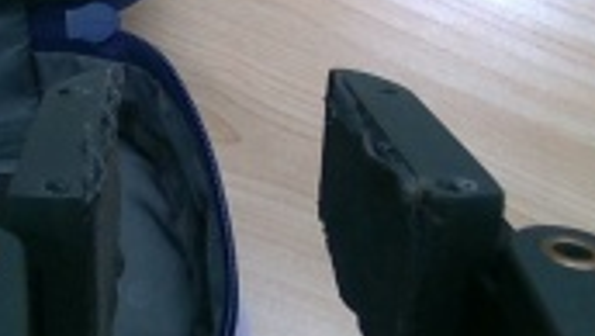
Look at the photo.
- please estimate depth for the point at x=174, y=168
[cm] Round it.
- Roughly 19cm from the viewpoint.
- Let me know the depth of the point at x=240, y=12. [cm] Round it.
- Somewhere near 24cm.
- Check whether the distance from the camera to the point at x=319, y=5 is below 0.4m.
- yes
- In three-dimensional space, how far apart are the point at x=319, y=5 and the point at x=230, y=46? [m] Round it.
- Around 0.04m.
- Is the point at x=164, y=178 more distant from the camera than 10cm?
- yes
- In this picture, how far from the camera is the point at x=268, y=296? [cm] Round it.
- It's roughly 20cm from the lens.
